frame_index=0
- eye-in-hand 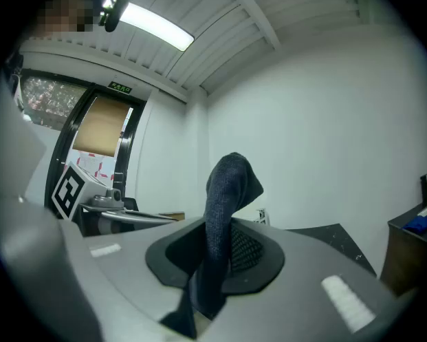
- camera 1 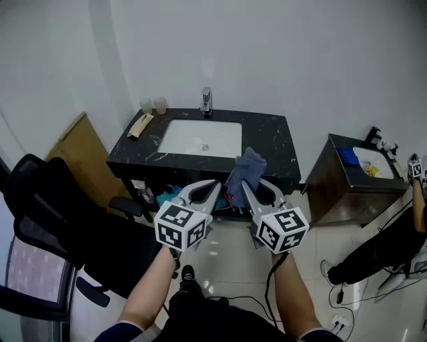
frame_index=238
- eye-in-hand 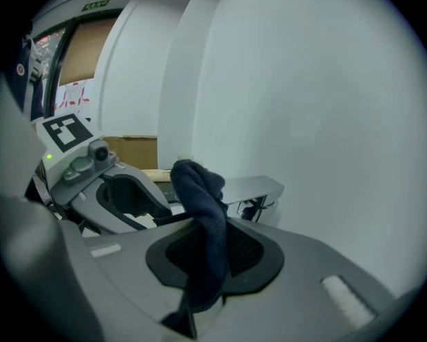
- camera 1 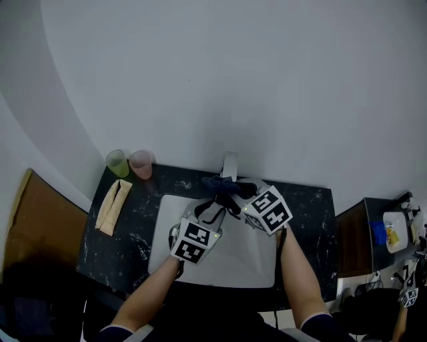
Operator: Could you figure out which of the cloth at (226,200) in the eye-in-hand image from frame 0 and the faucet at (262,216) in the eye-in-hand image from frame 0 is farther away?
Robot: the faucet
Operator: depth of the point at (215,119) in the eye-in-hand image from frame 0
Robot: roughly 126.2 cm
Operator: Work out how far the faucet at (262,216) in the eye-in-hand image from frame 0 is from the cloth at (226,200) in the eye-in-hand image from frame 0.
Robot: roughly 68.5 cm
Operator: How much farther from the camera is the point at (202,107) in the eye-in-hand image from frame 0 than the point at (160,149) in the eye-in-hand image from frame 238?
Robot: 83.8 cm
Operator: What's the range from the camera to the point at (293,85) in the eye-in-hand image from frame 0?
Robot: roughly 60.6 cm
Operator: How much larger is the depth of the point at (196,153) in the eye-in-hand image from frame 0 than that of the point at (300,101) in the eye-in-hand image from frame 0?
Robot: roughly 50.1 cm
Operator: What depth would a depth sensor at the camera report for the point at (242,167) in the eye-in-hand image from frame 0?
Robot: roughly 10.9 cm
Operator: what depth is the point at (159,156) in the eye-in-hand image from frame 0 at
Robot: roughly 109.4 cm
